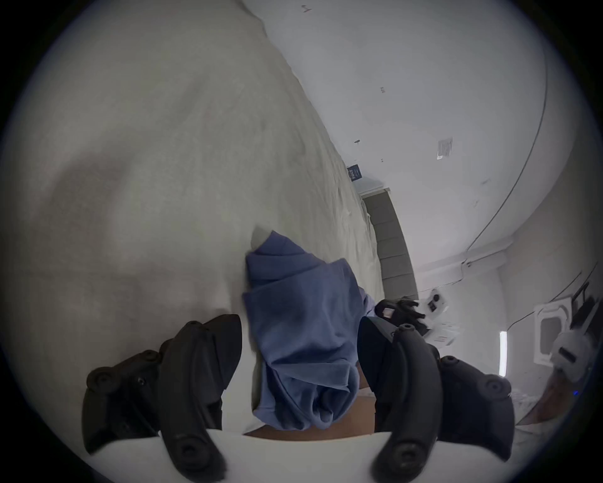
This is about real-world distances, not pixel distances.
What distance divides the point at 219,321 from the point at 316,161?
1.239 ft

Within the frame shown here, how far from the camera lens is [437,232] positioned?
99.95 inches

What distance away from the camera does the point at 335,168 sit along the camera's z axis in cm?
64.1

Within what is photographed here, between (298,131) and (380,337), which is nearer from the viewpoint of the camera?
(380,337)

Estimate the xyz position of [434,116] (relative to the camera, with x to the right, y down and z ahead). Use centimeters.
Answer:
(97.5, -92.4, 84.9)

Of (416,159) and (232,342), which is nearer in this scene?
(232,342)

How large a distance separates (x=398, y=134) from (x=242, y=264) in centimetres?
145.6

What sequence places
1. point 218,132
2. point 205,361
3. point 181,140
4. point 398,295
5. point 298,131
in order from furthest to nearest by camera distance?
point 398,295, point 298,131, point 218,132, point 181,140, point 205,361

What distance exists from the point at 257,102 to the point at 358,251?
606 mm

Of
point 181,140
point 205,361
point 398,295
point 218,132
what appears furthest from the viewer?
point 398,295

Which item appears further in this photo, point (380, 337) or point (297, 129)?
point (297, 129)

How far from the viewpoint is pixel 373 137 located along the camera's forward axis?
1.09 m

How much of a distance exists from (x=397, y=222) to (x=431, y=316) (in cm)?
125.9

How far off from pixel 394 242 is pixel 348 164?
28.77 inches

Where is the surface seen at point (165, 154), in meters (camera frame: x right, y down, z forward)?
(-0.076, -0.049, 0.072)

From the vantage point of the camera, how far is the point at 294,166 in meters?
0.24

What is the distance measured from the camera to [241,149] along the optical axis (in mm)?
138

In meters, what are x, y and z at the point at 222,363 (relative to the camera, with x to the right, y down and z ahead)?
(-0.043, 0.066, 0.076)

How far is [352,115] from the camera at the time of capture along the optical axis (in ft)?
3.10

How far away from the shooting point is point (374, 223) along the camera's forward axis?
1.43 m

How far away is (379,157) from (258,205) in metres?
1.46

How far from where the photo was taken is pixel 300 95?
1.659 ft

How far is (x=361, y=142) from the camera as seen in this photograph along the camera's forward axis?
113.8 cm
